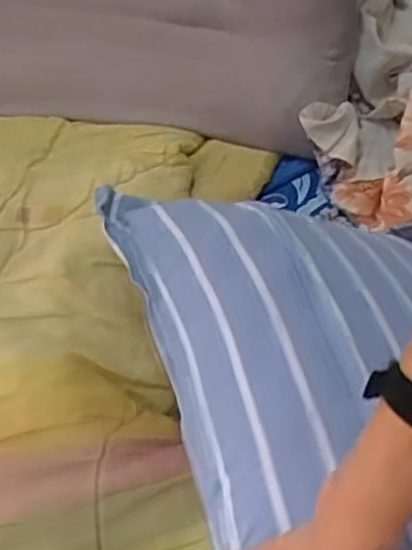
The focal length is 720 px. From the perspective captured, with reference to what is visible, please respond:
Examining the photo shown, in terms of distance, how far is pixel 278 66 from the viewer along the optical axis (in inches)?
39.43

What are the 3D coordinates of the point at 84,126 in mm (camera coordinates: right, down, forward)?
(-178, -217, 1054)

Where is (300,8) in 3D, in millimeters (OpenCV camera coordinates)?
(130, -365, 965)

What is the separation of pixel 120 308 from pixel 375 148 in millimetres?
459

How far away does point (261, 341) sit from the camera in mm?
596

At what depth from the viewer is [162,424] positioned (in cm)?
77.7

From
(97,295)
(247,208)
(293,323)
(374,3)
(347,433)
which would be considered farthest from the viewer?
(374,3)

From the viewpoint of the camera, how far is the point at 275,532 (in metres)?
0.510

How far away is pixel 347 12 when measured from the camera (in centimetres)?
97.9

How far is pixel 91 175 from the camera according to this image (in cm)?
98.4

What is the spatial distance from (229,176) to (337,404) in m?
0.522

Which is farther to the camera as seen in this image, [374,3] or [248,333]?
[374,3]

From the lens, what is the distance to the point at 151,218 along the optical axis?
0.768 metres

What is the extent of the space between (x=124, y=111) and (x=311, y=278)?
1.691ft

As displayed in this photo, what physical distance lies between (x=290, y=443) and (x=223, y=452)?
0.063m

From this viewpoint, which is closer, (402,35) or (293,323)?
(293,323)

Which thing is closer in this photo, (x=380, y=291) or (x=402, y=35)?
(x=380, y=291)

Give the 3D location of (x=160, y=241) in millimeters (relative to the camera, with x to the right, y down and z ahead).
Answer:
(-47, -34, 743)

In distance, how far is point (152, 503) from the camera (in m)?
0.679

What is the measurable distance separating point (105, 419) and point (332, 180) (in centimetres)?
48.8

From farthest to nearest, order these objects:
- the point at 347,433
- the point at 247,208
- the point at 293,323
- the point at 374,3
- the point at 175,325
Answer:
the point at 374,3 → the point at 247,208 → the point at 175,325 → the point at 293,323 → the point at 347,433

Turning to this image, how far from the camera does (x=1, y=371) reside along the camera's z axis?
75.5 centimetres

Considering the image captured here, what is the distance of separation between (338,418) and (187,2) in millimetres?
695
